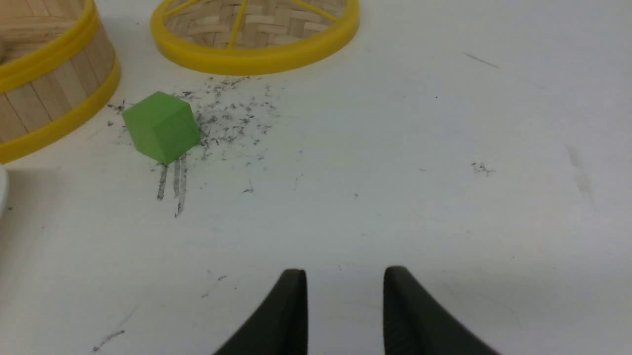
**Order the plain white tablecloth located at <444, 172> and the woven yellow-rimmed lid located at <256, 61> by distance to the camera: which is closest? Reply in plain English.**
Of the plain white tablecloth located at <444, 172> and the woven yellow-rimmed lid located at <256, 61>, nearest the camera position is the plain white tablecloth.

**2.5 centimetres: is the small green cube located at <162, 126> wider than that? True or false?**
True

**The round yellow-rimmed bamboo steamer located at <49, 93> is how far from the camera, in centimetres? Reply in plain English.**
The round yellow-rimmed bamboo steamer located at <49, 93> lies at roughly 33.6 centimetres from the camera.

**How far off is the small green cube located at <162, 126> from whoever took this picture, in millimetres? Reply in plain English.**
The estimated depth of the small green cube located at <162, 126> from the camera is 313 millimetres.

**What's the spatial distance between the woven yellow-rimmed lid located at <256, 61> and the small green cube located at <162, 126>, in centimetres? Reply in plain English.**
The Euclidean distance from the woven yellow-rimmed lid located at <256, 61> to the small green cube located at <162, 126> measures 12.6 centimetres.

